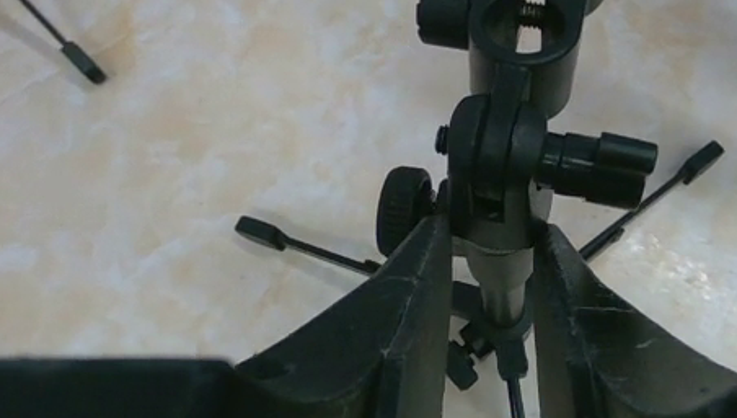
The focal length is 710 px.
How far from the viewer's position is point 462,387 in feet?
0.910

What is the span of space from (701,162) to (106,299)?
270mm

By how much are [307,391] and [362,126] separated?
0.276m

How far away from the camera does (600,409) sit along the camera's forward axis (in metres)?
0.066

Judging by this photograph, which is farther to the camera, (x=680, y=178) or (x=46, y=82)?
(x=46, y=82)

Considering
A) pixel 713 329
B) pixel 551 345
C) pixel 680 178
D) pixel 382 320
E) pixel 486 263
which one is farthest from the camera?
pixel 680 178

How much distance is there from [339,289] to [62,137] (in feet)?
0.523

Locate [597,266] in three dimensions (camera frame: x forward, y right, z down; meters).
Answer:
(0.295, 0.099, 0.025)

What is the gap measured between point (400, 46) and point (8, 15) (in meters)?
0.210

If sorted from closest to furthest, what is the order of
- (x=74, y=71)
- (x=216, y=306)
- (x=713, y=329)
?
(x=713, y=329), (x=216, y=306), (x=74, y=71)

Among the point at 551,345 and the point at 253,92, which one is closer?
the point at 551,345

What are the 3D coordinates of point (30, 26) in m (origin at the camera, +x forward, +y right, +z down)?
(0.393, -0.174, -0.096)

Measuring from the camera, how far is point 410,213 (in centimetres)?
15.6

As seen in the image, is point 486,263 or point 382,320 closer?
point 382,320

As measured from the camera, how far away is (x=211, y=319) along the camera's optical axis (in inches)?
12.65

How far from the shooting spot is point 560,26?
13.0 cm

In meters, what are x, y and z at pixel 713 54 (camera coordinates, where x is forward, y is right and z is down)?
(0.315, 0.167, -0.074)

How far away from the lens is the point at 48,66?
38.2 cm

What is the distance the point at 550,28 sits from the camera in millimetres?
134

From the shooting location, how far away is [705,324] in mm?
279

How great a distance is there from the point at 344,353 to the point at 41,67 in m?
0.351

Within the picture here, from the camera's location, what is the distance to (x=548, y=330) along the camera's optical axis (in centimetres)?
11.7

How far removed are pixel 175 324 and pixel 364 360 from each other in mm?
257
